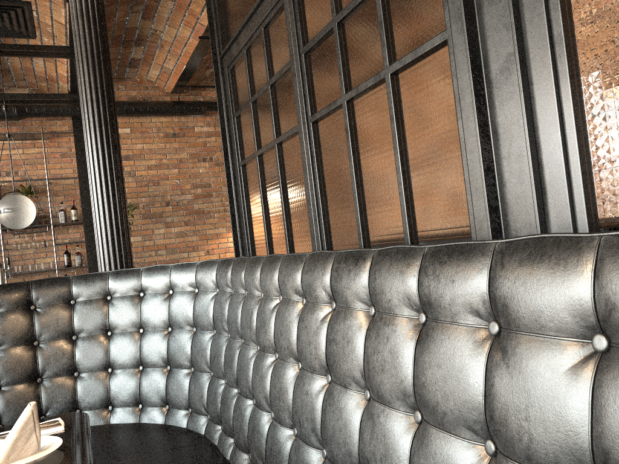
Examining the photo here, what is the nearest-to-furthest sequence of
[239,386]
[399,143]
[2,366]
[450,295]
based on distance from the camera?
[450,295] → [399,143] → [239,386] → [2,366]

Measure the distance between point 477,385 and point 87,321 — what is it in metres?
2.26

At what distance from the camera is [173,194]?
7311mm

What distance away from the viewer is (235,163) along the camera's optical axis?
133 inches

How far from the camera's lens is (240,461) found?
1.78 meters

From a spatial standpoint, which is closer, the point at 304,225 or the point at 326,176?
the point at 326,176

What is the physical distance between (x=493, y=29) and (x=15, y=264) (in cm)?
700

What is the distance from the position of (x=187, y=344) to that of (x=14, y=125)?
5922mm

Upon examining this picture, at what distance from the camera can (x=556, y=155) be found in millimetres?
1183

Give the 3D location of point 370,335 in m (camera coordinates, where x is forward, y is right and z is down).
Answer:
(1.10, 0.13, 0.21)

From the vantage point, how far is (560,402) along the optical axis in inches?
26.1

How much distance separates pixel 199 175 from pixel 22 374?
5181 millimetres

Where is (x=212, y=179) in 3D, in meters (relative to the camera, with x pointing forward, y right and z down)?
(7.55, -1.37, -0.74)

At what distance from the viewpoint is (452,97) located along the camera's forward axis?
151 centimetres

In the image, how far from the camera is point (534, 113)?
123 cm

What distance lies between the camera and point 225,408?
1.99 m

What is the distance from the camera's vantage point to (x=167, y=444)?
211 cm

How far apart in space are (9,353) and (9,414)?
277mm

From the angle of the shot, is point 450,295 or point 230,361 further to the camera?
point 230,361

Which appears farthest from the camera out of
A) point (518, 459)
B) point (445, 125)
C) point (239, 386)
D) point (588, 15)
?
point (239, 386)

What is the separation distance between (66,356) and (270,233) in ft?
3.92

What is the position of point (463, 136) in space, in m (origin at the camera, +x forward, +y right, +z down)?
(1.45, 0.42, -0.26)

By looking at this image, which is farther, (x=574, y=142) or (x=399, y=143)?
(x=399, y=143)
